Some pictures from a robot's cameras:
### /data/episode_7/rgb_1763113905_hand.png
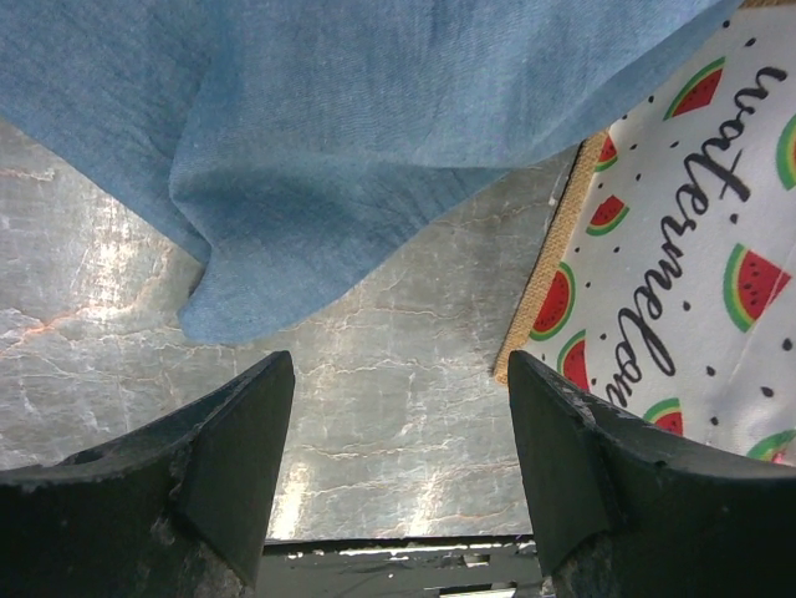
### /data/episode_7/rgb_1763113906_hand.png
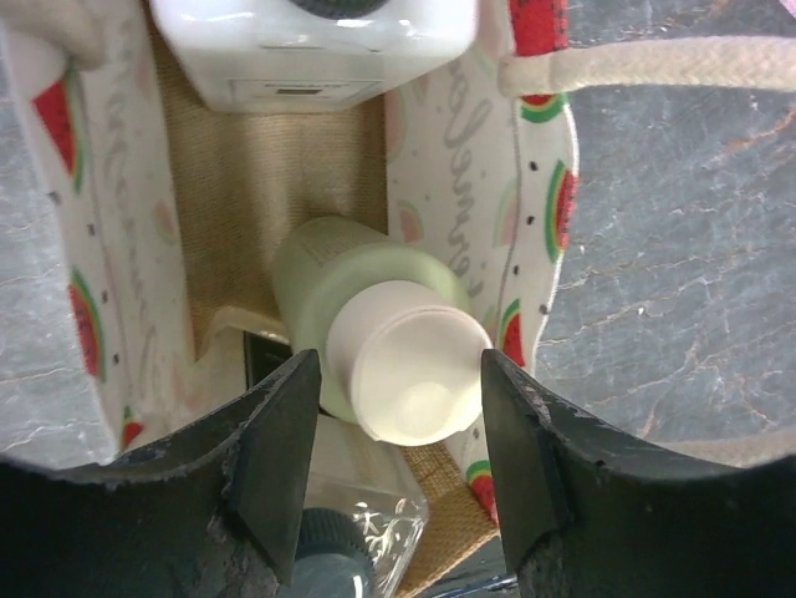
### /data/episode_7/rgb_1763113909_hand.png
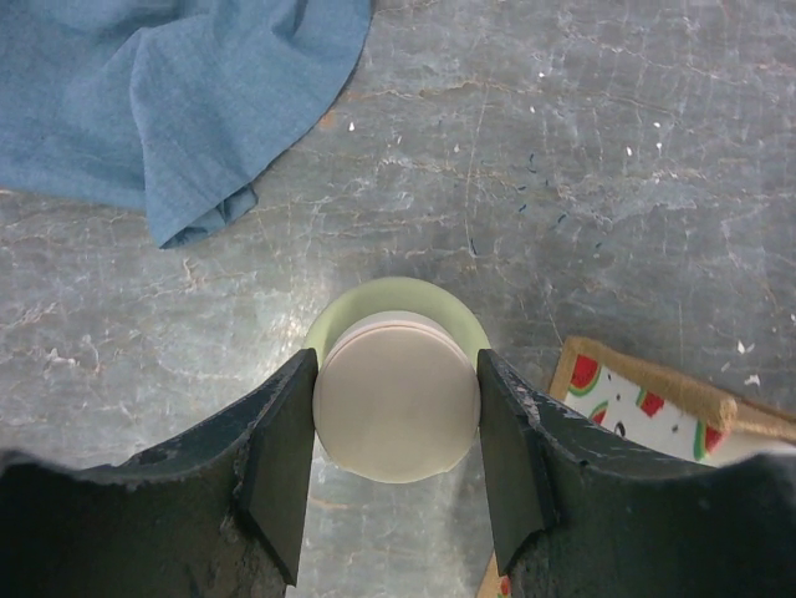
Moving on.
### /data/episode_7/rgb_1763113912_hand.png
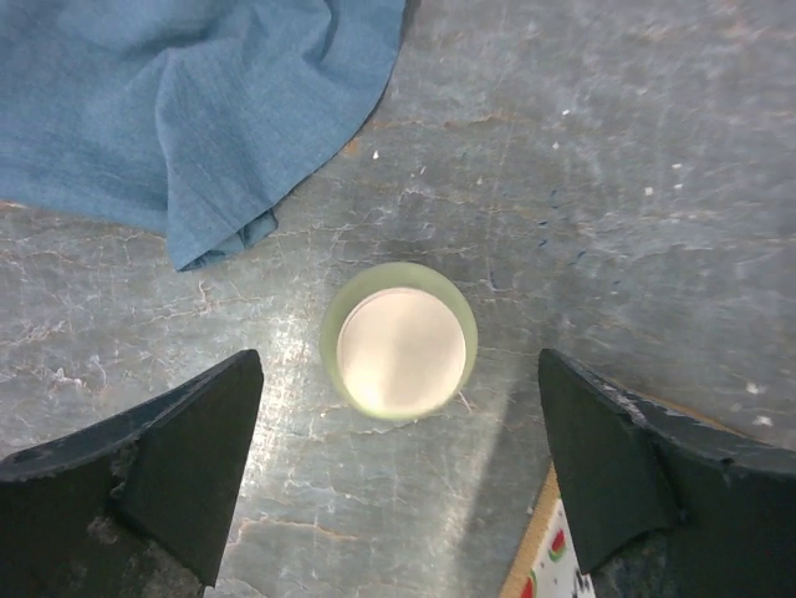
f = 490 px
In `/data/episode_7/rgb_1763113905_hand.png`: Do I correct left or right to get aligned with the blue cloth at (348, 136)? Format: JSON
{"value": "left"}
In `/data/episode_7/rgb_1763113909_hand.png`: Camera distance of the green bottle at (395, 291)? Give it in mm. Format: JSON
{"value_mm": 163}
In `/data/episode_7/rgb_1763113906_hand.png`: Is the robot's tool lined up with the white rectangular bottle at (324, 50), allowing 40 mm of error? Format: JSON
{"value": false}
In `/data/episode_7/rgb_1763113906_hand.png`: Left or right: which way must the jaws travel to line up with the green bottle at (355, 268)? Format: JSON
{"value": "left"}
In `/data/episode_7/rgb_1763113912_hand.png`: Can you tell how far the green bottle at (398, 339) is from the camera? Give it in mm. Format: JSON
{"value_mm": 201}
